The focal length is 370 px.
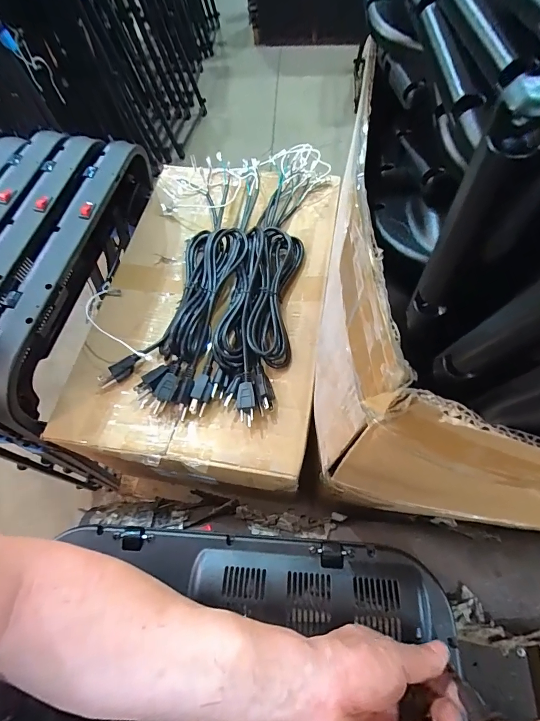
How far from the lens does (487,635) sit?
420mm

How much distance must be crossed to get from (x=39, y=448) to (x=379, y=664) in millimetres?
529

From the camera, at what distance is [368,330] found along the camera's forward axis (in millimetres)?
232

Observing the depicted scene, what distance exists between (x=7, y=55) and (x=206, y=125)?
1.10 metres

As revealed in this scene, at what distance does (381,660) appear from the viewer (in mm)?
292

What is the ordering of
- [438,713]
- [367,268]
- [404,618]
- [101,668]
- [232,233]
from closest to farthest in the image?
[367,268] → [101,668] → [438,713] → [404,618] → [232,233]

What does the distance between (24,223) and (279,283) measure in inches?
14.34

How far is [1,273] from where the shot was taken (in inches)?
18.78

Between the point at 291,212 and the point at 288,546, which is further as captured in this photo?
the point at 291,212

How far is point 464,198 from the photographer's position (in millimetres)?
120

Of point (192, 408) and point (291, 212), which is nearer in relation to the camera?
point (192, 408)

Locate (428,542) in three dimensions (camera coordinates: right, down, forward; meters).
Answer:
(0.200, 0.229, 0.464)

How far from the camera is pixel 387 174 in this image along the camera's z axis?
27.6 cm

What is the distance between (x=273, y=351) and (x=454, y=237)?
36.9 centimetres

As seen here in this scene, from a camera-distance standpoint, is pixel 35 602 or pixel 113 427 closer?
pixel 35 602

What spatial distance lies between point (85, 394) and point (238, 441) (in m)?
0.23

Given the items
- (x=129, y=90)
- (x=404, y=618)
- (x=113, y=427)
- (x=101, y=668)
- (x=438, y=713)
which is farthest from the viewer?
(x=129, y=90)

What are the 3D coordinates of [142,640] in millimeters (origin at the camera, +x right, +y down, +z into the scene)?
(-99, 216, 285)

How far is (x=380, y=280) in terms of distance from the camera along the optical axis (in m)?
0.21

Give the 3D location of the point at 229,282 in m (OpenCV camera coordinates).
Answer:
(-0.064, -0.124, 0.588)

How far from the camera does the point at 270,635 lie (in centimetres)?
30.6

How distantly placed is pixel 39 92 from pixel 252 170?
160.2 cm

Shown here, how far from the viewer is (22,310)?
0.44 m
